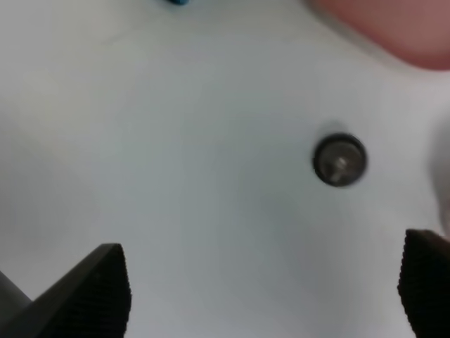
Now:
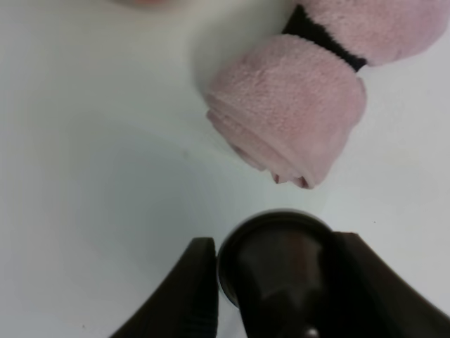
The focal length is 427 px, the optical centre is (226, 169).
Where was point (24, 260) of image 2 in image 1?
[193, 282]
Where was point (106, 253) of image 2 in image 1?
[273, 305]
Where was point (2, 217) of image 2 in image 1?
[187, 233]
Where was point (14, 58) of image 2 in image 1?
[255, 83]
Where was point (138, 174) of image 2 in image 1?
[335, 234]
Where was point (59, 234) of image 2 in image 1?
[234, 269]
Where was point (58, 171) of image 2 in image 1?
[256, 206]
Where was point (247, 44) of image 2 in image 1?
out of view
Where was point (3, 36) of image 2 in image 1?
[252, 59]
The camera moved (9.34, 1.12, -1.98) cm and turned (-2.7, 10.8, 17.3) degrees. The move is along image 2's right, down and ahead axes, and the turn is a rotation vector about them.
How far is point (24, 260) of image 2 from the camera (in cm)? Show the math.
In image 1: (193, 282)
Lens distortion: small
Corrected for the turn = (193, 282) rotated by (2.7, -10.8, -17.3) degrees = (145, 280)
Parallax in x = 145 - 24 = 121 px
Pixels from centre = 145 - 226 = -81 px
Depth = (focal length * move right - pixels from centre * move ahead) / parallax = (427 * 9.34 - (-81) * (-1.98)) / 121 = (3988.18 - 160.38) / 121 = 3827.8 / 121 = 31.6 cm
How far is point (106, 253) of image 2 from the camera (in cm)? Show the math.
In image 1: (273, 305)
Lens distortion: small
Corrected for the turn = (273, 305) rotated by (2.7, -10.8, -17.3) degrees = (228, 274)
Parallax in x = 228 - 106 = 122 px
Pixels from centre = 228 - 226 = 2 px
Depth = (focal length * move right - pixels from centre * move ahead) / parallax = (427 * 9.34 - 2 * (-1.98)) / 122 = (3988.18 - (-3.96)) / 122 = 3992.14 / 122 = 32.7 cm
